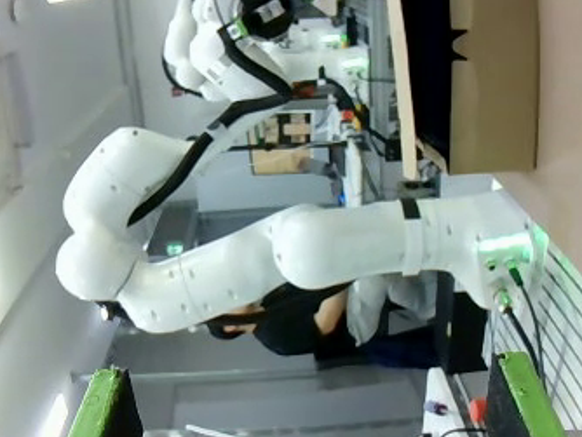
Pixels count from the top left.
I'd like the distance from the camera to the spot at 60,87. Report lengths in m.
About 3.634 meters.
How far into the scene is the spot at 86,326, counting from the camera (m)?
The spot at 86,326 sits about 3.885 meters away.
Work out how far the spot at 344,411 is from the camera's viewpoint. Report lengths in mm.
Depth: 4454 millimeters.
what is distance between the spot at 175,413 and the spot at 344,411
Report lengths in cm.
Just about 127.2 centimeters.
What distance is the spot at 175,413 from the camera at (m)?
Its depth is about 4.594 meters.
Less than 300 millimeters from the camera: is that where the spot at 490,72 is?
no
